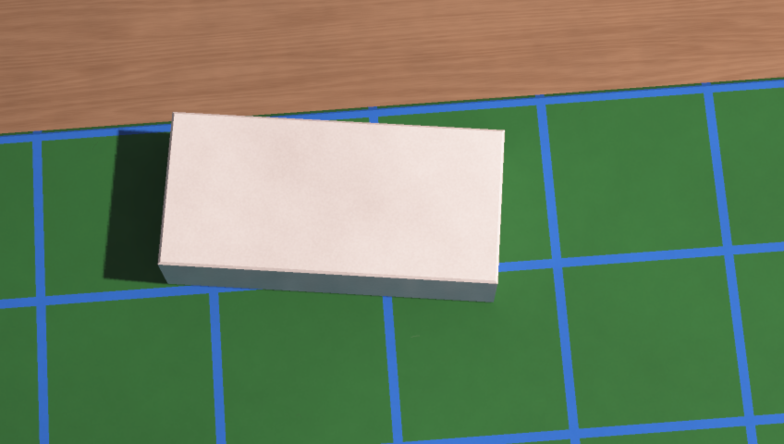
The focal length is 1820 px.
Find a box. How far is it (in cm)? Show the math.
Location: (332, 206)
Endpoints: (164, 197), (500, 216)
Size in pixels = sqrt((500 - 164)^2 + (216 - 197)^2) = 337 px
True size ≈ 10.7 cm
Distance from the camera = focal length * true size / size in pixels = 1820 * 10.7 / 337 = 57.8 cm
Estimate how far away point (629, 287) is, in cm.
60.3
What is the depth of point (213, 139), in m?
0.59
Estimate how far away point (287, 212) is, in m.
0.58
